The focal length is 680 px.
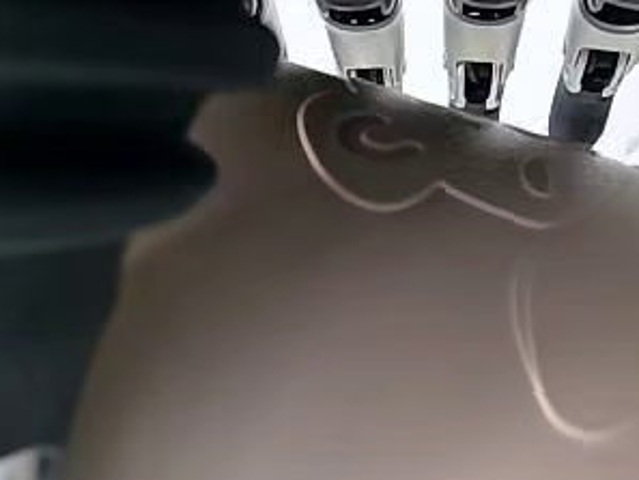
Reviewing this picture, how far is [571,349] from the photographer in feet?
0.29

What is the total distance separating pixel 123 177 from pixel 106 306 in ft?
0.06

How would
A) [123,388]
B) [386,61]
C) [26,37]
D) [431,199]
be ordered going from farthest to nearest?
[386,61], [431,199], [123,388], [26,37]

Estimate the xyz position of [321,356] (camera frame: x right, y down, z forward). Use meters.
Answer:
(0.000, 0.014, 0.083)

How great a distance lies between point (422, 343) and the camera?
0.09m

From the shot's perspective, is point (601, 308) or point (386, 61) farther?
point (386, 61)

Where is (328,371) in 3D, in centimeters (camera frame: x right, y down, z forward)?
(0.1, 1.6, 8.3)

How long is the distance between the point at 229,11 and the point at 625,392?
0.07 meters

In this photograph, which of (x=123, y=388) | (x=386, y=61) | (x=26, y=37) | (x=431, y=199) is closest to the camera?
(x=26, y=37)

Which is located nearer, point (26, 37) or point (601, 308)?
point (26, 37)

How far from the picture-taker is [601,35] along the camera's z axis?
125 millimetres

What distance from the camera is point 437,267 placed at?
92 mm

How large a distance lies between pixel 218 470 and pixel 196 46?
1.82 inches

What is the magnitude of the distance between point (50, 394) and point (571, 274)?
69 millimetres

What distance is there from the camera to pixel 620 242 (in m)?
0.10

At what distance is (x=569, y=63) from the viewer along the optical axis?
5.58 inches

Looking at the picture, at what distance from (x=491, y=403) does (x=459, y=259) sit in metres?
0.02

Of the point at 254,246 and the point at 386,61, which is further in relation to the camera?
the point at 386,61

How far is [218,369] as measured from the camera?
81 mm

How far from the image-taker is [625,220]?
10.4cm

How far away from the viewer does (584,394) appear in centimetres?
8.6

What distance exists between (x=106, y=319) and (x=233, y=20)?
3.4 cm

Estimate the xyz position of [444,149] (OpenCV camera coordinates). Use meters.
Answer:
(0.020, -0.014, 0.105)
